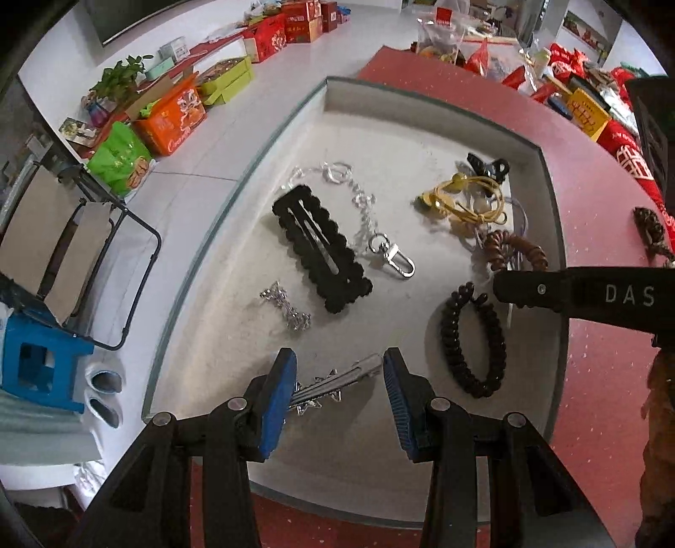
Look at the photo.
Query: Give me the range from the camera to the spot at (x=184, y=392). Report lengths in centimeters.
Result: 12.3cm
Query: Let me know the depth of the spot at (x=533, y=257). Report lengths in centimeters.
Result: 13.7cm
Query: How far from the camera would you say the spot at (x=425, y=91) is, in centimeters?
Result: 23.0cm
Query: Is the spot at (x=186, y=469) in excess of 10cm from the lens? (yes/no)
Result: no
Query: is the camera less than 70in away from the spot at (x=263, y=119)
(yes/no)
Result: yes
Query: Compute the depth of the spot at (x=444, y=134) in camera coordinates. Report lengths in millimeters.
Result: 193mm
